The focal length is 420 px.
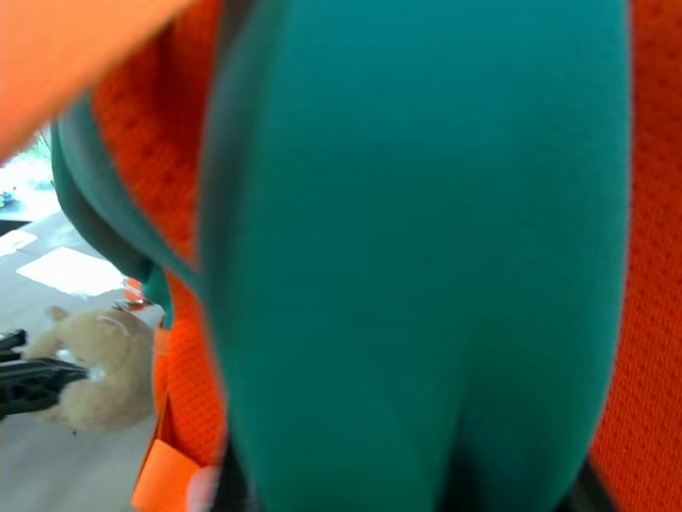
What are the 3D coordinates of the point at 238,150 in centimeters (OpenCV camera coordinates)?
(-1.5, -1.6, 6.5)

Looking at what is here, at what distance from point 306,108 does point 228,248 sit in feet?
0.080

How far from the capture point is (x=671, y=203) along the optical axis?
77 millimetres

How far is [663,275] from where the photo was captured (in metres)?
0.082

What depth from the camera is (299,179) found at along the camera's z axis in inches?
2.31

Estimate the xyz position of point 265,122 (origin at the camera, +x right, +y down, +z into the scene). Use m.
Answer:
(-0.010, -0.019, 0.061)

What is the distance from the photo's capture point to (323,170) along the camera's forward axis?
5.8 centimetres

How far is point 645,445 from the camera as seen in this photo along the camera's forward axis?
9.2 centimetres

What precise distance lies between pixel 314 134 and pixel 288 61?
0.012 metres

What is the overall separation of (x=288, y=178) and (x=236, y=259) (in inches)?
0.59

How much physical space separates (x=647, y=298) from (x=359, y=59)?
0.244 ft

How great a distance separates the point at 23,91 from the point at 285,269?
0.068 m

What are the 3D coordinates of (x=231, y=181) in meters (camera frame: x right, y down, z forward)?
(-0.016, -0.012, 0.067)

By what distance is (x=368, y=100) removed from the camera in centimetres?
5.7

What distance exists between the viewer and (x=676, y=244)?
0.259ft

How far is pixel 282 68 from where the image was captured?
0.198ft

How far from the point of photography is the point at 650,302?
3.31 inches
